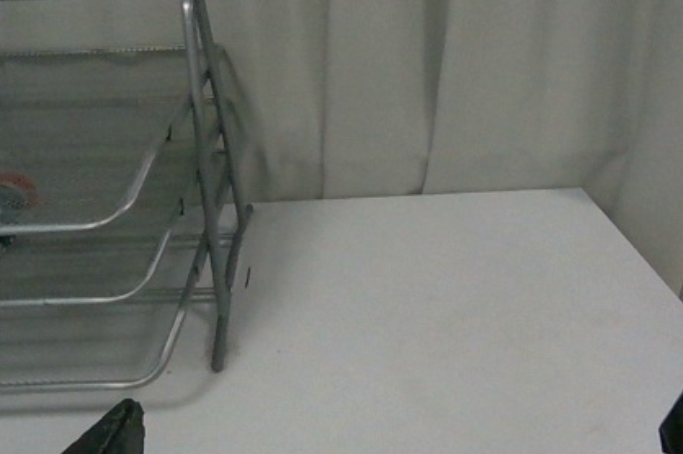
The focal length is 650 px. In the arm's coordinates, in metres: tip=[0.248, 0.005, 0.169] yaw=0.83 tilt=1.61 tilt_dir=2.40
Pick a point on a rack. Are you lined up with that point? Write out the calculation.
Rack: at (23, 203)
Spot straight below the gripper: below the image
Error right in the image: about -0.228 m
Error up in the image: about 0.339 m
Image right, in the arm's axes = (cos(yaw), sin(yaw)) = (cos(0.83), sin(0.83)) = (0.675, 0.738)
Image up, in the arm's axes = (-sin(yaw), cos(yaw)) = (-0.738, 0.675)
Move = error right * image right + error up * image up = -0.228 * (0.675, 0.738) + 0.339 * (-0.738, 0.675) = (-0.404, 0.061) m
New position = tip + move = (0.248, 0.005) + (-0.404, 0.061) = (-0.156, 0.066) m
Distance to move = sqrt((-0.404)^2 + 0.061^2) = 0.409 m
Lined up (within 0.02 m)? 0.409 >= 0.02, so no
